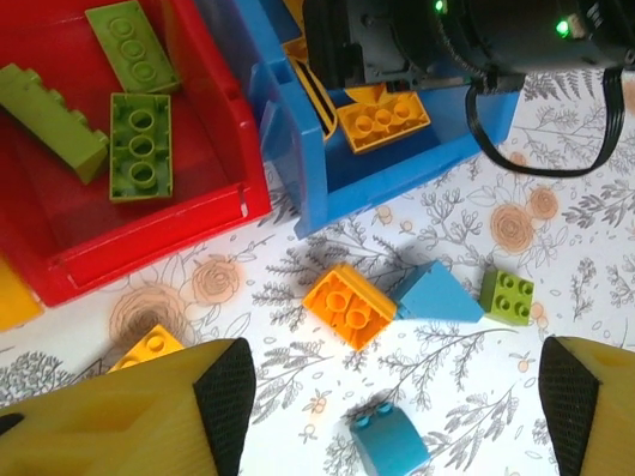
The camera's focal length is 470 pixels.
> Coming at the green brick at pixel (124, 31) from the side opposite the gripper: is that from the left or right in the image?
left
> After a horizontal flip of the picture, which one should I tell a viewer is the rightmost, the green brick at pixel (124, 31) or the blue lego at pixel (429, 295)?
the green brick
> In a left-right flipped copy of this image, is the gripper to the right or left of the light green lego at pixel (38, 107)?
left
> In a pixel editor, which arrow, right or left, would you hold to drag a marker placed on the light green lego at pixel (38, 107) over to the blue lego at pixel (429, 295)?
right
